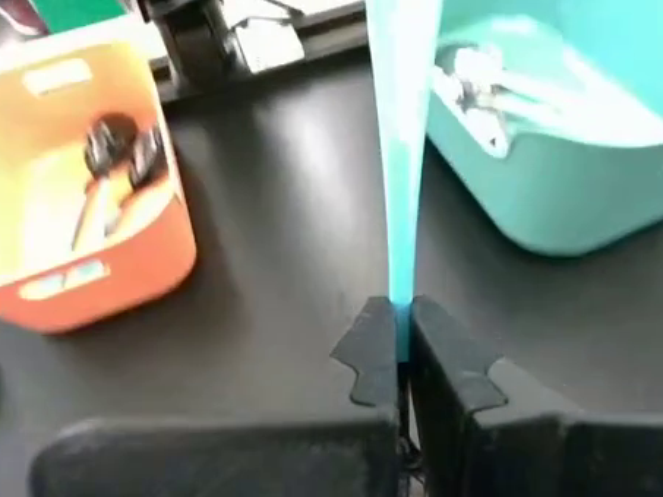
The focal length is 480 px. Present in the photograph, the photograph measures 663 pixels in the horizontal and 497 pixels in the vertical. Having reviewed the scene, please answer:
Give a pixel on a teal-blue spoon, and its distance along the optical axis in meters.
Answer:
[400,149], 0.098 meters

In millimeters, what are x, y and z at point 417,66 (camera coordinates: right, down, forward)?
(17, -37, 95)

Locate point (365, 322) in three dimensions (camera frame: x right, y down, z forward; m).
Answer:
(0.006, 0.014, 0.091)

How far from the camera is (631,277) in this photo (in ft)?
0.93

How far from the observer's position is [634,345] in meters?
0.26

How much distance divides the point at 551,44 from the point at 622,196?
0.22 metres

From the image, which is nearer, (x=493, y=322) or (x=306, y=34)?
(x=493, y=322)

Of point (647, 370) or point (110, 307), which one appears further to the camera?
point (110, 307)

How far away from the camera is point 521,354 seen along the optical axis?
268mm

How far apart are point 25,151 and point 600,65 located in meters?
0.47

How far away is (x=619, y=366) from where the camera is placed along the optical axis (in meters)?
0.26

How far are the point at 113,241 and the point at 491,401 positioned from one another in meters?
0.24

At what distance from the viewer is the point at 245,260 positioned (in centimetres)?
33.1

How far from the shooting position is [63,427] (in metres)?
0.28

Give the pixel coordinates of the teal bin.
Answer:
(616, 135)

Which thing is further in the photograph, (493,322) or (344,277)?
(344,277)

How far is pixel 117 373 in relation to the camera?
0.977 ft

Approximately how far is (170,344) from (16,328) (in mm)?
113

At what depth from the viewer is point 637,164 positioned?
0.680ft
